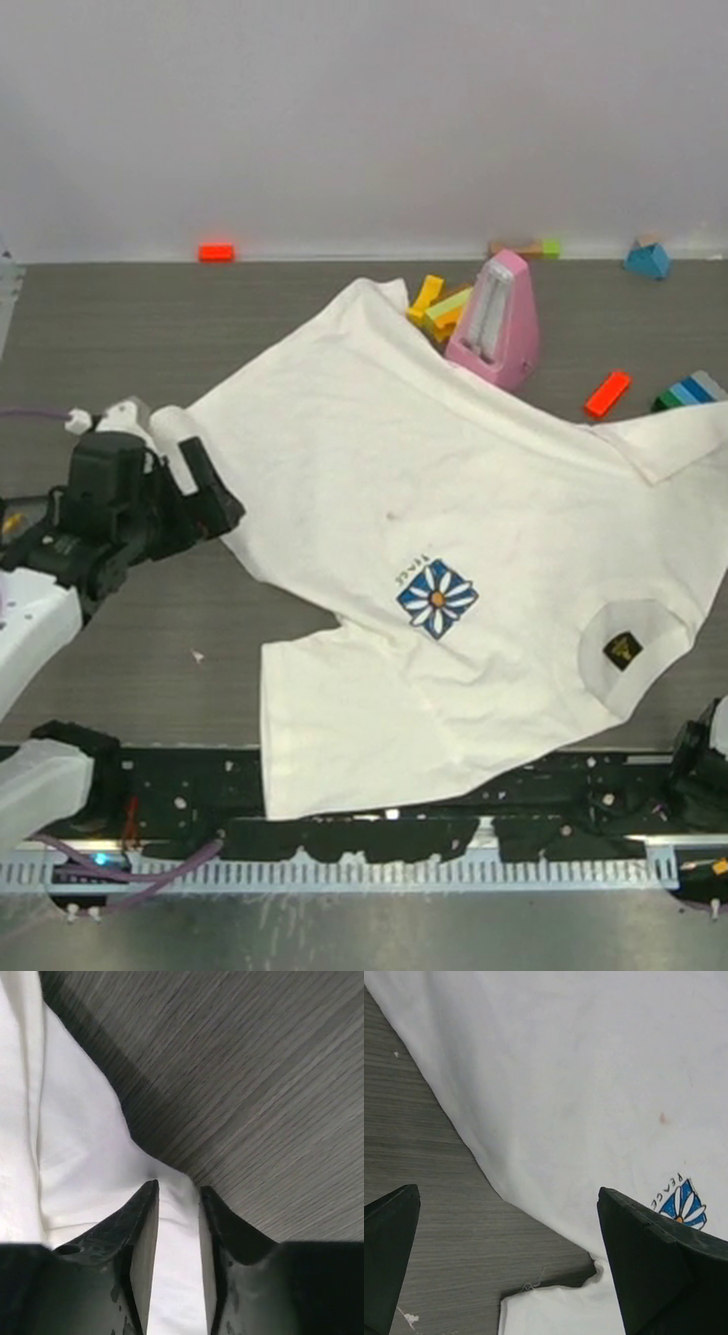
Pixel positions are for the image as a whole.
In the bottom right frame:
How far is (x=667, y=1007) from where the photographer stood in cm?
31.5

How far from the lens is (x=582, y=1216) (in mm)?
288

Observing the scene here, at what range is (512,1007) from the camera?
23.9cm

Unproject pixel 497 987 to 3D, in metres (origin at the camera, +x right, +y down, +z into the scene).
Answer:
(-0.035, -0.119, 0.231)

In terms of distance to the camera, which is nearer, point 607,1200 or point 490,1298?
point 607,1200

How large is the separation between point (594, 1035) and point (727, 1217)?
0.277 m

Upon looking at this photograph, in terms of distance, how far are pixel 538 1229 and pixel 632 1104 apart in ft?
0.462

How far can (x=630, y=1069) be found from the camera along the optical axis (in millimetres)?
302

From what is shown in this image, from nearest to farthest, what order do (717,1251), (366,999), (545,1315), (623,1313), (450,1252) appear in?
(717,1251), (623,1313), (366,999), (450,1252), (545,1315)

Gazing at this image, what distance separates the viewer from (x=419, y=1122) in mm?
217

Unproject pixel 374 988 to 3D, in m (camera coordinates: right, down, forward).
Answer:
(-0.106, -0.102, 0.192)

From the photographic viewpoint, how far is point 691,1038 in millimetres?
336

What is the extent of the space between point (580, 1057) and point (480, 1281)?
0.199 m

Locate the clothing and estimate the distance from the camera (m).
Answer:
(587, 1069), 0.279 m

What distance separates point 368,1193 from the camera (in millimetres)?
206

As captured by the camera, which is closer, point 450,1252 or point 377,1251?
point 377,1251

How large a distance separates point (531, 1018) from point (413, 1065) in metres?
0.096

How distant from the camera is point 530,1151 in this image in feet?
0.847
